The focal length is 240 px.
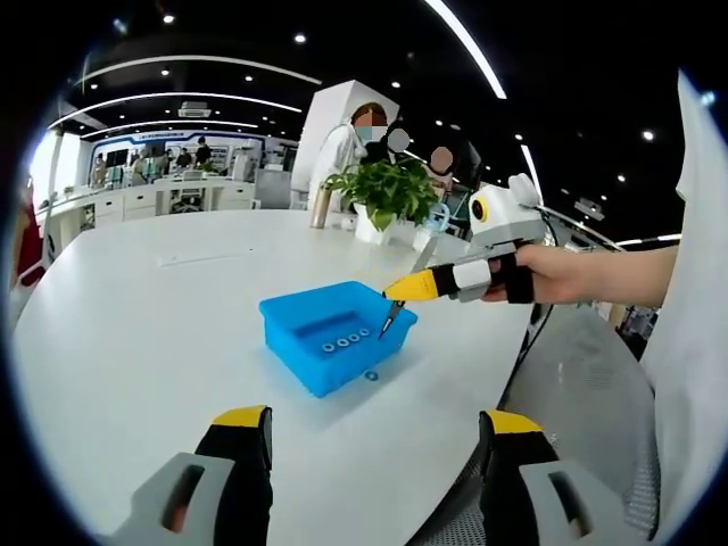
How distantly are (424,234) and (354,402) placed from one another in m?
0.757

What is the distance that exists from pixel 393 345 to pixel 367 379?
0.193 ft

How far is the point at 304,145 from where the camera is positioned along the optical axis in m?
3.027

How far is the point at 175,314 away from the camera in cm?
25.0

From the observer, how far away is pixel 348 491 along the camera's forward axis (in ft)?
0.463

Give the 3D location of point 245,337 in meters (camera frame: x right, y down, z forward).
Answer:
(-0.171, 0.053, 0.267)

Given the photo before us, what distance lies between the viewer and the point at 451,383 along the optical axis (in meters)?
0.290

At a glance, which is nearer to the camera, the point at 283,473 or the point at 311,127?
the point at 283,473

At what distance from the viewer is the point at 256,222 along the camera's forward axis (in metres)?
0.774

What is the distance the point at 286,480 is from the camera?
0.443 ft

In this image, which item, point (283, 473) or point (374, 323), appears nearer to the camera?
point (283, 473)

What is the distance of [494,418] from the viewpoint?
0.092 meters

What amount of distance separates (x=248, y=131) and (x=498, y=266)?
245.61 inches

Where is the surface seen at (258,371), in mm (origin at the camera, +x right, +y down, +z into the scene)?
(-131, 82, 229)

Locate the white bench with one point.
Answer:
(172, 330)

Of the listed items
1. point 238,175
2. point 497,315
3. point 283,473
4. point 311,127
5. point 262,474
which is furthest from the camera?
point 311,127

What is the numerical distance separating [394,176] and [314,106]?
11.324ft

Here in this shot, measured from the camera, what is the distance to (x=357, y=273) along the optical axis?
553mm
